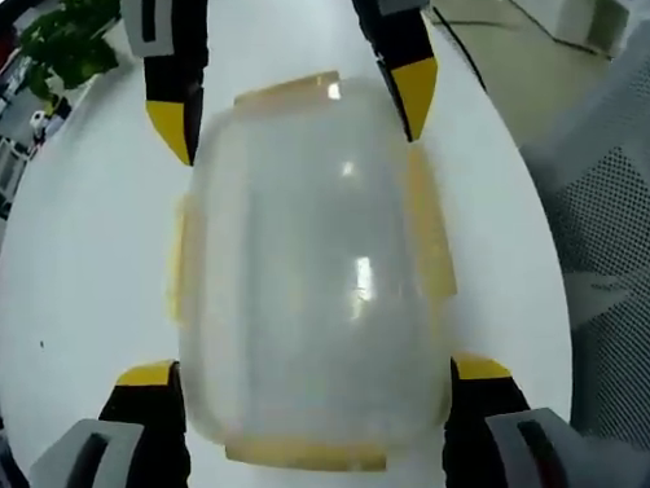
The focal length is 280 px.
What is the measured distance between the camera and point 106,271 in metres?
0.221

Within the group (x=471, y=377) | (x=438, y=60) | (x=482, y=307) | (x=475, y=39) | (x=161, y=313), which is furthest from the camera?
(x=475, y=39)

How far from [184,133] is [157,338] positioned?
0.537ft

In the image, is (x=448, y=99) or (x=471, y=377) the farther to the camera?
(x=448, y=99)

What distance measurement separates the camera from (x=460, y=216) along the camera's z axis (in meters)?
0.167

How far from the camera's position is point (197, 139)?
0.135 m

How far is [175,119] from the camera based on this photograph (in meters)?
0.112

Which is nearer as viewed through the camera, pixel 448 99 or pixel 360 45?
pixel 448 99

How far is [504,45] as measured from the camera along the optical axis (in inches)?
44.79

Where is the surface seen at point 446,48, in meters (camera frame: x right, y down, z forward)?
(0.132, -0.206, 0.217)

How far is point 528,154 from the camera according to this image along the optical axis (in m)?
0.170

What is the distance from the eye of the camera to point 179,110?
4.27 inches

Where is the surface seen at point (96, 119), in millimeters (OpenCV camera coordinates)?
(-434, -235, 347)

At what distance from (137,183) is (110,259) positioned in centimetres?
8.9

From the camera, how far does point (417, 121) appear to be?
122 millimetres

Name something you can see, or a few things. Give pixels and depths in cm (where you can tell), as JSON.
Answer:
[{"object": "clear plastic food container", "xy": [306, 273]}, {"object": "green plant", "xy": [73, 26]}, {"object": "grey mesh office chair", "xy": [642, 247]}, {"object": "white table", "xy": [87, 247], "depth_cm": 24.0}]

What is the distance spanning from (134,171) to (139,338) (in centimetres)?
18.9

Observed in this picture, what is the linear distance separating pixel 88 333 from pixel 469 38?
208.1 centimetres
